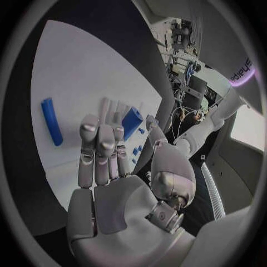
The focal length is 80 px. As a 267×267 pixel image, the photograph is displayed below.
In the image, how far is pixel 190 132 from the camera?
13.51 inches

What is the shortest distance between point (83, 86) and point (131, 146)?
22.3cm

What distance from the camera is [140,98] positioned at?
200 mm

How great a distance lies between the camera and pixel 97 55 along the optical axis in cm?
8.2

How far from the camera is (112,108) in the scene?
14.7 cm

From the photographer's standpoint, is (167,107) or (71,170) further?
(167,107)

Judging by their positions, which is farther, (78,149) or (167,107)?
(167,107)

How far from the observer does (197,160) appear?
1.699m

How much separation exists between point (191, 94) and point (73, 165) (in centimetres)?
142.4

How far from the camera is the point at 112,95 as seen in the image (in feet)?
0.440

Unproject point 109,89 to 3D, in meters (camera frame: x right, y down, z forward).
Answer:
(-0.040, -0.063, 0.123)

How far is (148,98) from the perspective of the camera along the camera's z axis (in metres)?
0.230

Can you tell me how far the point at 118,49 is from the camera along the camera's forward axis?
0.320 feet

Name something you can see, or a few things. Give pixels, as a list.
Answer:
- loose blue bar [51, 120]

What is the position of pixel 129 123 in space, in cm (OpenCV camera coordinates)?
(-0.4, -1.6, 16.1)

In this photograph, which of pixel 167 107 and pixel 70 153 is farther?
pixel 167 107

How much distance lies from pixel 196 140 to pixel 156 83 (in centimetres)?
31.7

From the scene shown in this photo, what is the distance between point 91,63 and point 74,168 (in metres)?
0.160
